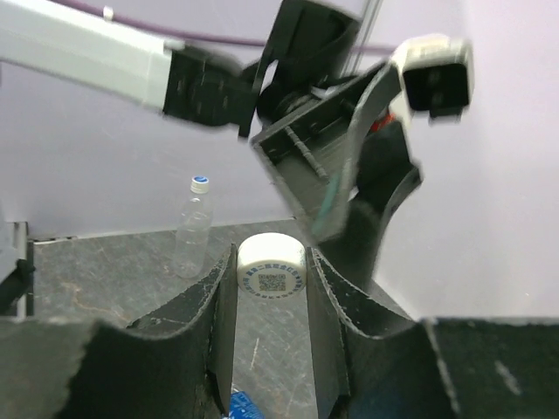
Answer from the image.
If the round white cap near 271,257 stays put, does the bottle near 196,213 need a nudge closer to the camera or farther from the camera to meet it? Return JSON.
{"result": "closer"}
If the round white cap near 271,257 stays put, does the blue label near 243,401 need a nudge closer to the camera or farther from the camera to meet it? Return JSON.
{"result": "closer"}
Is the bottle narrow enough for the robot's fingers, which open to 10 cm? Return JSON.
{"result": true}
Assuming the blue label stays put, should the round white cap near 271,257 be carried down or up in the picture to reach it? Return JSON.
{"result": "down"}
